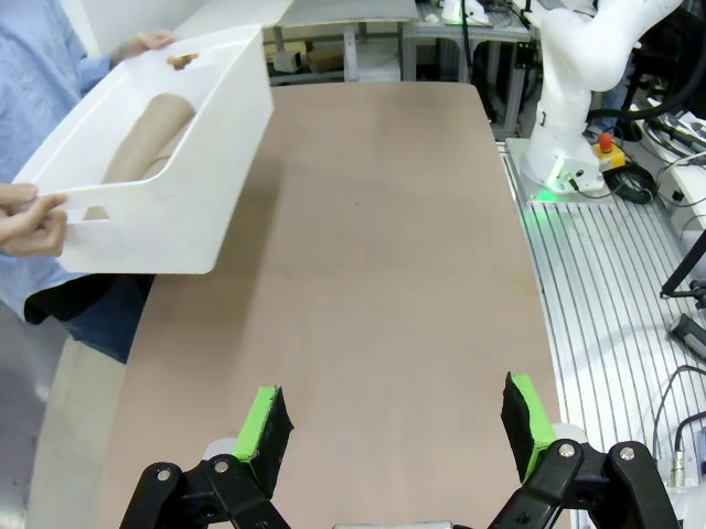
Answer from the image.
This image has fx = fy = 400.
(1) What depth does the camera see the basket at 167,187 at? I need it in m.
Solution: 0.33 m from the camera.
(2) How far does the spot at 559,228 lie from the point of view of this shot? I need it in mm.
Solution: Roughly 796 mm from the viewpoint.
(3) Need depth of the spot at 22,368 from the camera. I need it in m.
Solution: It's about 1.51 m away.
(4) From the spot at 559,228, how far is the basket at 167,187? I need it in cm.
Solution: 78 cm or so.
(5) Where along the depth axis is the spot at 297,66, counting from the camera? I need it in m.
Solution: It's 2.45 m away.
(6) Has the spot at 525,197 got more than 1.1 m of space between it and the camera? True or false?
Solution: false
